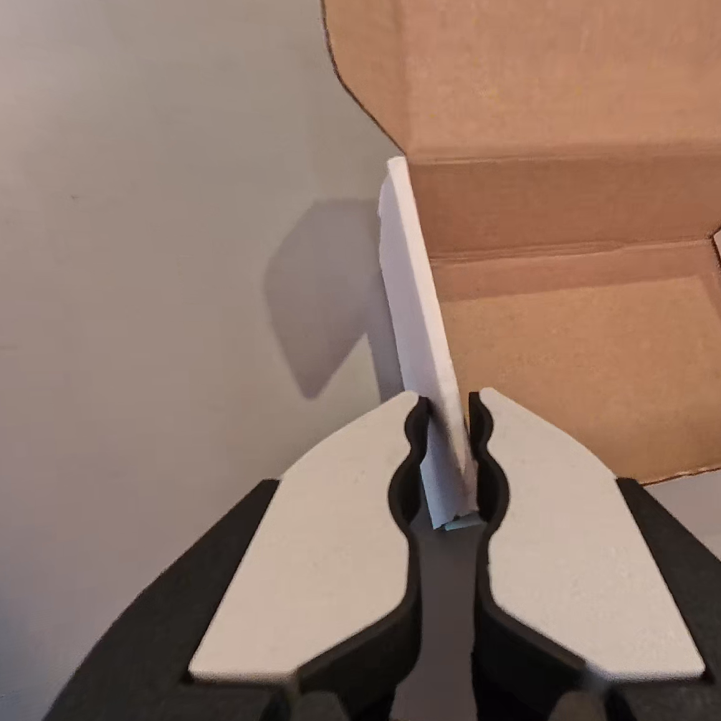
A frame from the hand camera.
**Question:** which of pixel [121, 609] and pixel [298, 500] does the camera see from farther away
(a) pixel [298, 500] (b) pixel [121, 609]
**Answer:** b

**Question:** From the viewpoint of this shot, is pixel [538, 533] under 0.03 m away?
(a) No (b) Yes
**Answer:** a

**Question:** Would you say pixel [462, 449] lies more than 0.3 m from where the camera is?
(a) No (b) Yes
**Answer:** a

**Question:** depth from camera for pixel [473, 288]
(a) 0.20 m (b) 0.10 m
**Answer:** a

